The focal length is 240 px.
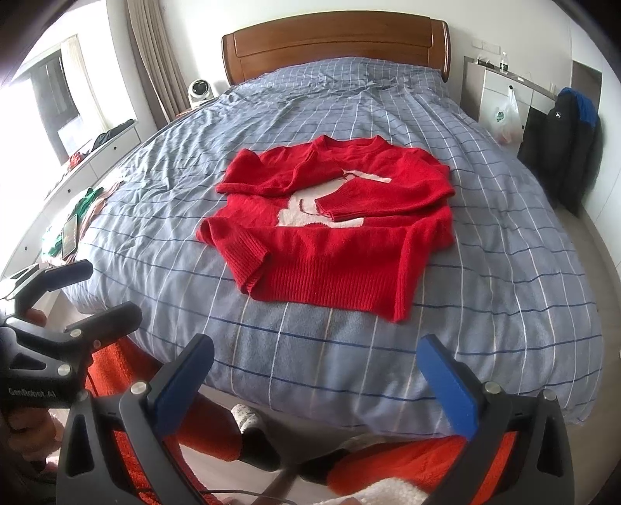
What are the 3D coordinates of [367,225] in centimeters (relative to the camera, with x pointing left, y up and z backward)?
(-6.9, 5.5, -29.9)

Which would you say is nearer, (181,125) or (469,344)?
(469,344)

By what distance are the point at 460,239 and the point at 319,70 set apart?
58.36 inches

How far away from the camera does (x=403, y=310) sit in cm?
22.5

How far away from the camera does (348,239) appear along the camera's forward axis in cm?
26.8

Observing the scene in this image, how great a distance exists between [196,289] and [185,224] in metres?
0.144

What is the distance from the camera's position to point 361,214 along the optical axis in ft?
1.025

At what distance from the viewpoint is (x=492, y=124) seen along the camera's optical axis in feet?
3.457

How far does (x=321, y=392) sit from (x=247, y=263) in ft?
0.553

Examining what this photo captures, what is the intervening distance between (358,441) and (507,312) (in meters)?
0.533

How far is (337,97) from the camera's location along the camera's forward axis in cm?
84.8

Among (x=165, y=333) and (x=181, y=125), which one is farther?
(x=181, y=125)

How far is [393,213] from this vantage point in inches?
12.37

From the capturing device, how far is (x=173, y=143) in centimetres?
71.4

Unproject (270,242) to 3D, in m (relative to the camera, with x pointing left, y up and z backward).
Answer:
(0.053, 0.030, -0.287)

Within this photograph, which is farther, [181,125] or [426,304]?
[181,125]

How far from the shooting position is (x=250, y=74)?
1505 mm

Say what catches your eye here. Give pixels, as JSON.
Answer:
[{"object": "dark jacket", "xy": [563, 152]}, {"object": "wooden headboard", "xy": [334, 43]}]
